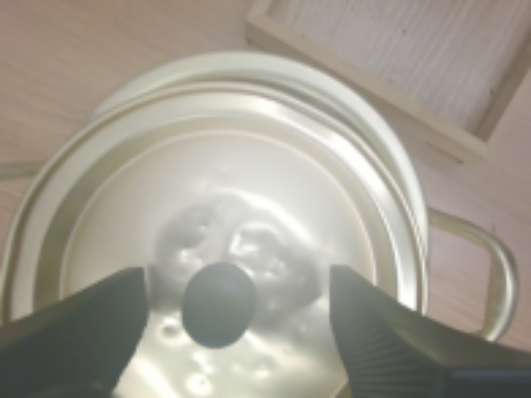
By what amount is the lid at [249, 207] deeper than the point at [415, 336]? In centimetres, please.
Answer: 6.9 cm
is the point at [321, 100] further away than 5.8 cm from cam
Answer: Yep
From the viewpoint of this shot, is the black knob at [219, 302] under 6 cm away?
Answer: Nope
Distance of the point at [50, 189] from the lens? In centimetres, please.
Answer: 12.6 cm
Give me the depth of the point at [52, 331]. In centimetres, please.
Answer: 7.7 cm
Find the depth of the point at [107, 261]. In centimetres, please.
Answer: 13.8 cm
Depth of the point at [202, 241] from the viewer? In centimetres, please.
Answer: 13.8 cm
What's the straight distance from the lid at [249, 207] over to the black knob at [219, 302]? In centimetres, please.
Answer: 4.1 cm
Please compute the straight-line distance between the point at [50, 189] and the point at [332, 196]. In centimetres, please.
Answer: 11.5 cm
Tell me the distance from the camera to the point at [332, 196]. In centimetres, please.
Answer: 14.1 cm
